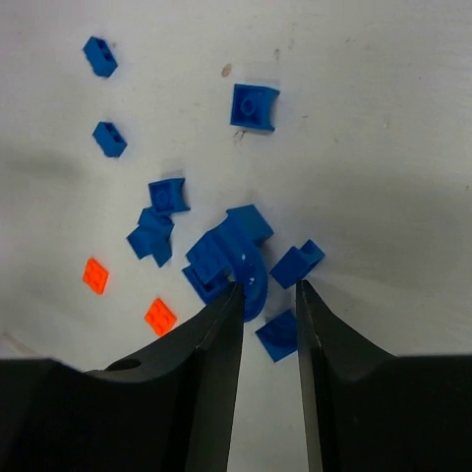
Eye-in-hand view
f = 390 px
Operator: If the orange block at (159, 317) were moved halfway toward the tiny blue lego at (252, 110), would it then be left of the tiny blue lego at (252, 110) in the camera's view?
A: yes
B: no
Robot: A
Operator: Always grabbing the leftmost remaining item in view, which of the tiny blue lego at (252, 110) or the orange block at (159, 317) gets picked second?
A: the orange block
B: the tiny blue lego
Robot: B
